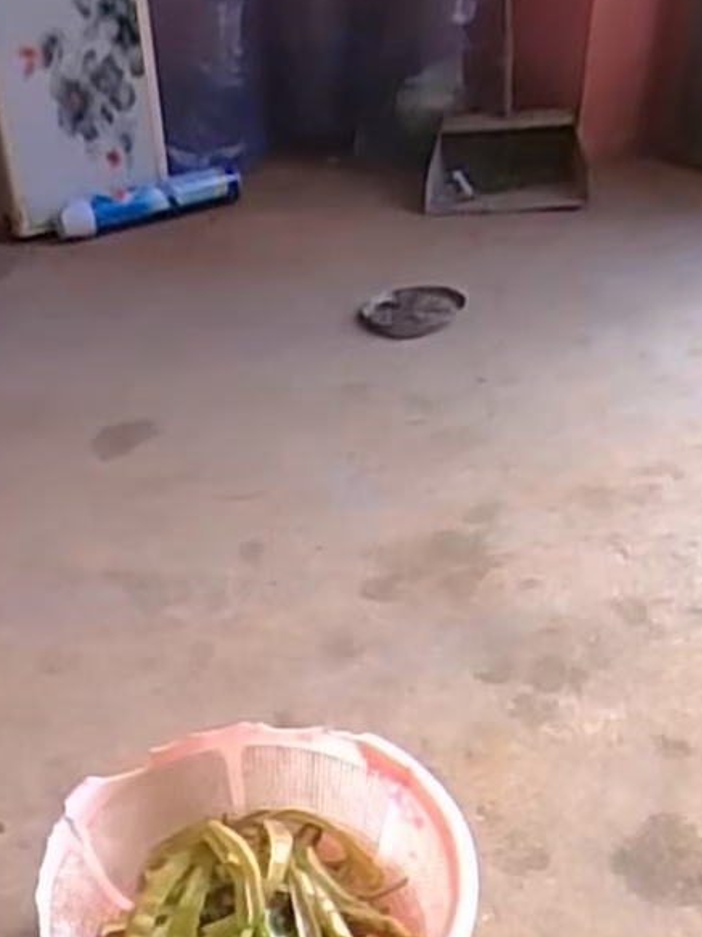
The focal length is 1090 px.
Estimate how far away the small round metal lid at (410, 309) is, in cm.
156.3
